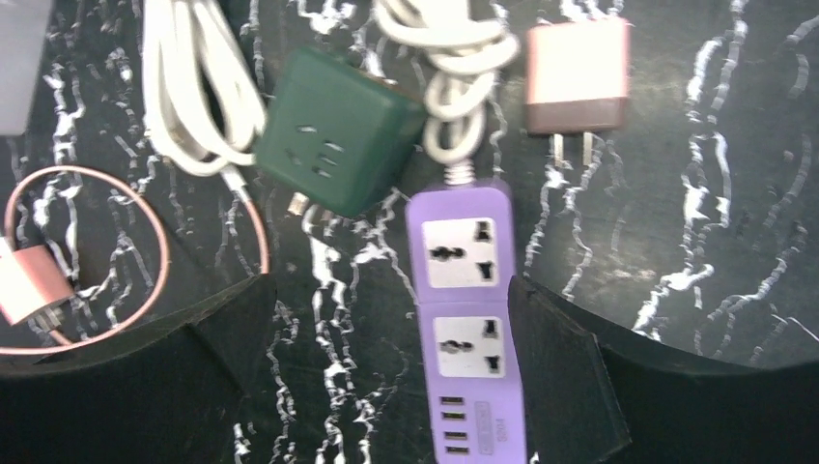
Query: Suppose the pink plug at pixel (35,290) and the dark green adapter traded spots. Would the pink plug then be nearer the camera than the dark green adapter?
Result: Yes
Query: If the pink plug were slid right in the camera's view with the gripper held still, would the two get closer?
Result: Yes
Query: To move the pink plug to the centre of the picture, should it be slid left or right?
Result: Right
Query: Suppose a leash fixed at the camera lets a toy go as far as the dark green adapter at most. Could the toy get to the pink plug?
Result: No
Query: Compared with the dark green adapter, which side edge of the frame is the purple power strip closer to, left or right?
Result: Right
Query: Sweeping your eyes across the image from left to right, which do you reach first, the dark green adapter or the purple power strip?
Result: The dark green adapter
